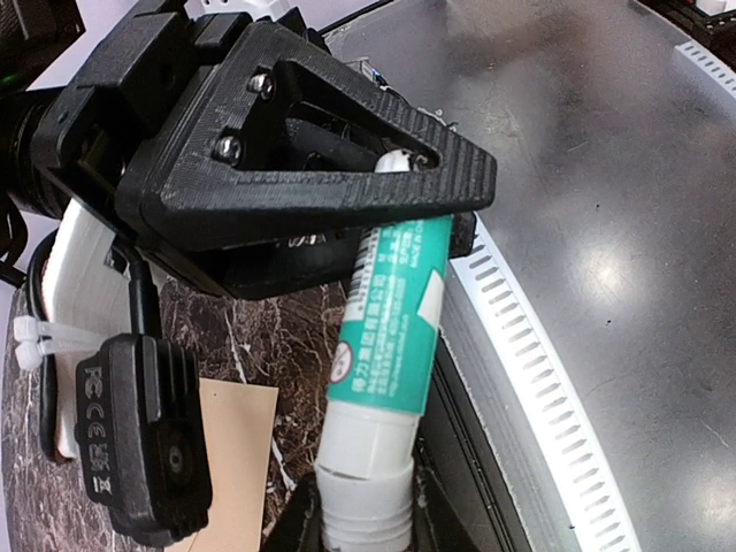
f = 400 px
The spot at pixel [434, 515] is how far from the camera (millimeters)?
68 mm.
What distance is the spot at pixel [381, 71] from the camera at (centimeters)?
42.8 cm.
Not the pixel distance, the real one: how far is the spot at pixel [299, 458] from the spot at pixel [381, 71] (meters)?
0.419 m.
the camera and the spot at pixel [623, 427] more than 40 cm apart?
No.
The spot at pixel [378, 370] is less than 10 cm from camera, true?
Yes.
